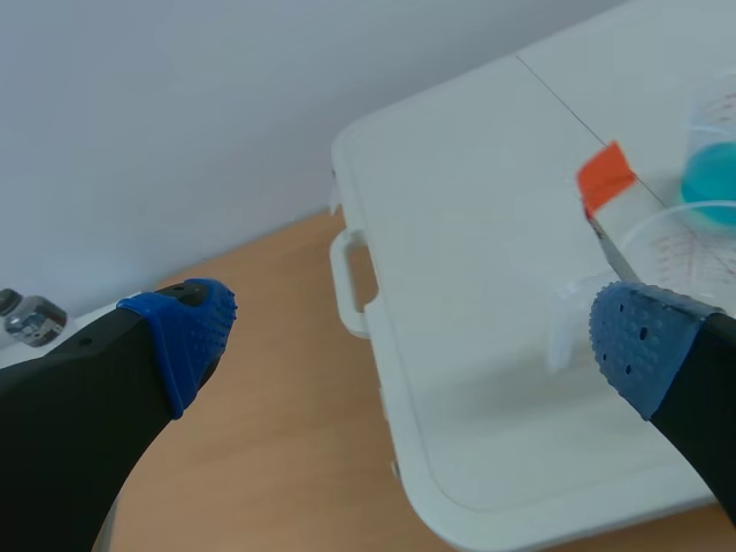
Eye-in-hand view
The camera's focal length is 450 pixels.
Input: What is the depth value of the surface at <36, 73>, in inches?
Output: about 24.5 inches
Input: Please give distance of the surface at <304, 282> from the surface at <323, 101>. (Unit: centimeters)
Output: about 30.1 centimeters
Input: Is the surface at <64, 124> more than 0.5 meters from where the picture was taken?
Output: yes
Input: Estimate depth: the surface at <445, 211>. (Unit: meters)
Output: about 0.448 meters
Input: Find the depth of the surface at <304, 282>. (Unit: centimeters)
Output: about 77.8 centimeters
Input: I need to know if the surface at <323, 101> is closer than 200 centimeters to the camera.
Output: yes
